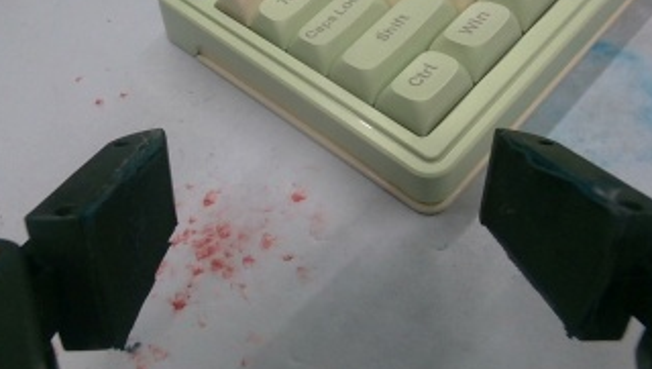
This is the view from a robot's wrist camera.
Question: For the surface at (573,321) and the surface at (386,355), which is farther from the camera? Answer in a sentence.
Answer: The surface at (386,355) is further.

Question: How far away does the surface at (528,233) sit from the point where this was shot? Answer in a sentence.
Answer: It's about 91 millimeters away.

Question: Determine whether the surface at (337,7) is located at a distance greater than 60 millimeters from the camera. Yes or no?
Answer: yes

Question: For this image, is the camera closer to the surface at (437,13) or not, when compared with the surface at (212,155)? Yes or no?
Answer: yes

